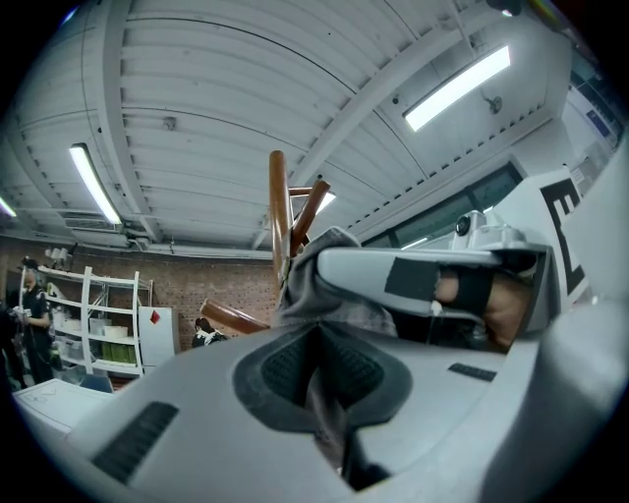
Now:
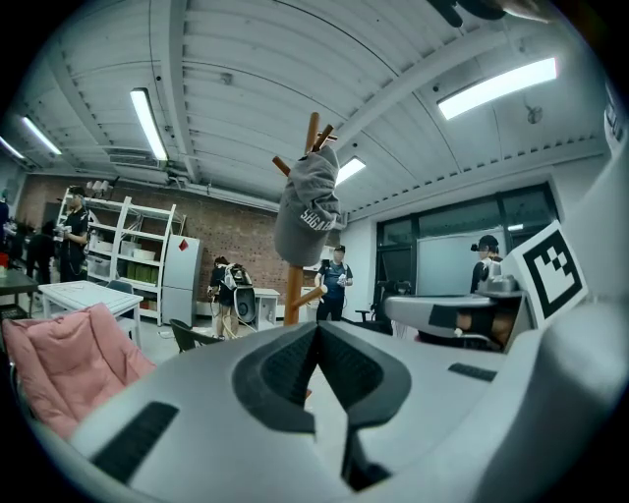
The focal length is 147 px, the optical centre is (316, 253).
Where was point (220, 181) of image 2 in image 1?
[184, 236]
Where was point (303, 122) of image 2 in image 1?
[261, 161]
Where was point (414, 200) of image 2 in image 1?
[387, 217]
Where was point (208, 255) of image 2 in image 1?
[185, 321]
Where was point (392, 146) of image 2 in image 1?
[358, 170]
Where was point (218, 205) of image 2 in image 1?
[186, 263]
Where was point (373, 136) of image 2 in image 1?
[338, 163]
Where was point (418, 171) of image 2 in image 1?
[386, 188]
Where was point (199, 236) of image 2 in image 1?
[170, 301]
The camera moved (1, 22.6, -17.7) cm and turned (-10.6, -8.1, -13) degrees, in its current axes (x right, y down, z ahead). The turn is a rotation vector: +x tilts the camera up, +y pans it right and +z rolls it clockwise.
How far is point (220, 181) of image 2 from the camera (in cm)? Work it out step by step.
Match in image 1: (184, 236)
Lens distortion: too large to triangulate
Depth by eye ≈ 258.4 cm
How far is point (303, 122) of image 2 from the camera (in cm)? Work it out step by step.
Match in image 1: (261, 161)
Lens distortion: too large to triangulate
Depth by eye ≈ 135.7 cm
